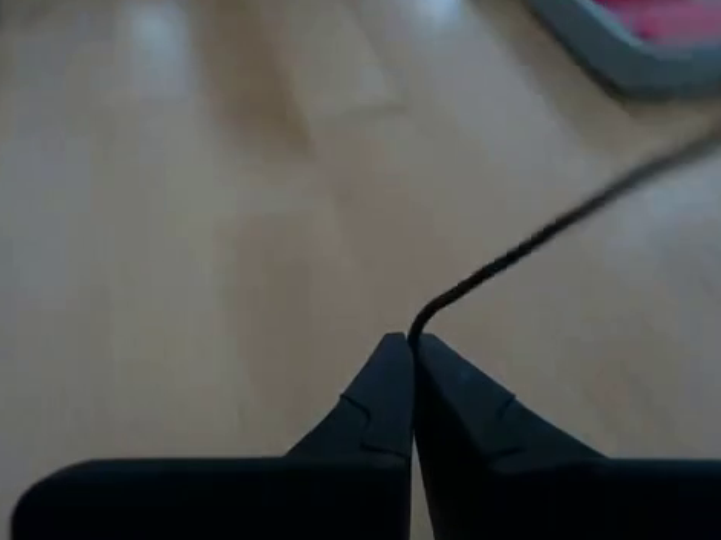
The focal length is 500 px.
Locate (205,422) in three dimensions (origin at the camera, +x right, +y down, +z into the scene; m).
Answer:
(-0.041, 0.040, 0.130)

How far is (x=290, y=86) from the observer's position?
9.04 inches

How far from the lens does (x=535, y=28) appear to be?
0.841 feet

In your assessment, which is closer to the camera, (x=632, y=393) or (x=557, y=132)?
(x=632, y=393)

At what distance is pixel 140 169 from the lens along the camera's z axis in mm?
196

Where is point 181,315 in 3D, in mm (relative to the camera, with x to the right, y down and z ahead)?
(-55, 14, 152)

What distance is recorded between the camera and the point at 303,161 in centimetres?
19.5

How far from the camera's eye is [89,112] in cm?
22.3

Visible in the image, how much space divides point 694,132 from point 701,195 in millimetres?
39

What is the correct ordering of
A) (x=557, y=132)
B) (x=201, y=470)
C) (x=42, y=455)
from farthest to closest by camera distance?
(x=557, y=132), (x=42, y=455), (x=201, y=470)

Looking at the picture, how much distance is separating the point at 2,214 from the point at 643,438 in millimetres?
221

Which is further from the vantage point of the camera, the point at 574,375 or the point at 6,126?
the point at 6,126

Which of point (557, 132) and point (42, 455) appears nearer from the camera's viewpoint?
point (42, 455)

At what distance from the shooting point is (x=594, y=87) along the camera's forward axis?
0.221 meters

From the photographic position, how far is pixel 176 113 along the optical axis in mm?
220

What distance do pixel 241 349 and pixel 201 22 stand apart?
21.2cm

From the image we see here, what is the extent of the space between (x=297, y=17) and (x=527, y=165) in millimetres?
163

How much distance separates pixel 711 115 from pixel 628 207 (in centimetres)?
7.4

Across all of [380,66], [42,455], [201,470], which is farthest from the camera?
[380,66]

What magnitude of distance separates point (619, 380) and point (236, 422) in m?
0.103

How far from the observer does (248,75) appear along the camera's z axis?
236 millimetres

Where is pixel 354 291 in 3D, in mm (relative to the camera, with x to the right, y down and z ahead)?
(-2, 7, 155)

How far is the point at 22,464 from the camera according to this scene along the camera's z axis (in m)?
0.125
